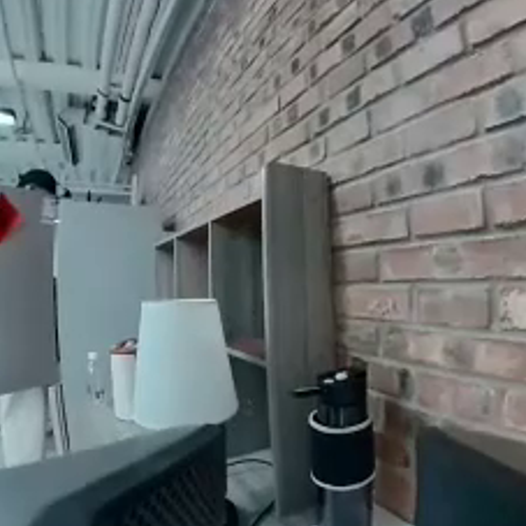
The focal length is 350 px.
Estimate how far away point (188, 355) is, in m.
0.457
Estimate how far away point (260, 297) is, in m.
0.815
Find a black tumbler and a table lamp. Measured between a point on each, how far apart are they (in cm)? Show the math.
Black tumbler: pixel (341, 443), depth: about 42.9 cm
Table lamp: pixel (181, 385), depth: about 44.3 cm
Difference in the image plane: about 22.7 cm
Depth difference = 44.3 - 42.9 = 1.4 cm
Straight-line distance = sqrt(difference in the image plane^2 + depth difference^2) = sqrt(22.7^2 + 1.4^2) = 22.7 cm
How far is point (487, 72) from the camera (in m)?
0.375
